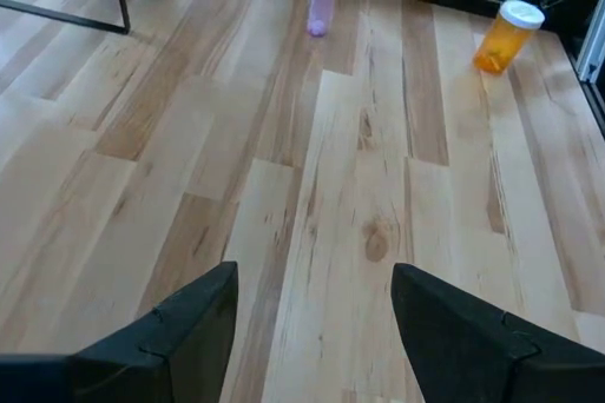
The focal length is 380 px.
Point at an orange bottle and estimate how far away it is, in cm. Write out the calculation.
Location: (519, 19)
Endpoints: (490, 28), (521, 45)
Size in the image = √((521 − 490)² + (45 − 28)²) = 35 px
True size ≈ 3.9 cm
Depth = focal length × true size / size in the image = 380 × 3.9 / 35 = 42.3 cm
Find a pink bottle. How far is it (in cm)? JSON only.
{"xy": [315, 27], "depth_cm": 44.0}
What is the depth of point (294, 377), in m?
0.241
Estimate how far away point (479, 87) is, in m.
0.436
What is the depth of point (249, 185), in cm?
31.3
